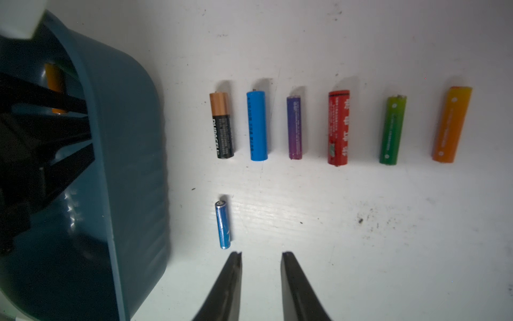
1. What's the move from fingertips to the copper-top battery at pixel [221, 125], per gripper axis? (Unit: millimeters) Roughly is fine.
left 28, up 48, forward 73
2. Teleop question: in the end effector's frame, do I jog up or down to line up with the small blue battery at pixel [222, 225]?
down
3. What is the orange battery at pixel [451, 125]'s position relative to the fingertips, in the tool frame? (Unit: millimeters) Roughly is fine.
right 119, up 56, forward 47
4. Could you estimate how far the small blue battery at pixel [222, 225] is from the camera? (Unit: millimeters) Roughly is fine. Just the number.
166
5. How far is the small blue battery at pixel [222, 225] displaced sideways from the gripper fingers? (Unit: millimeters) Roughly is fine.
left 32
